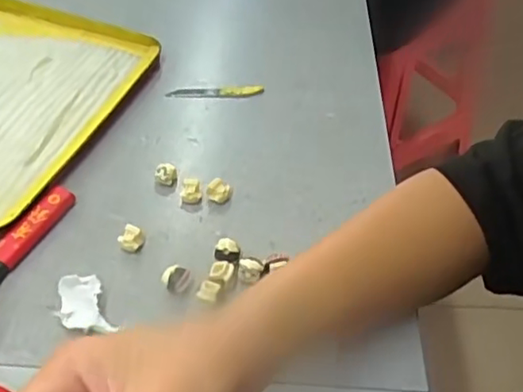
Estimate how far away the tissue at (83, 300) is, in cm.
36.5
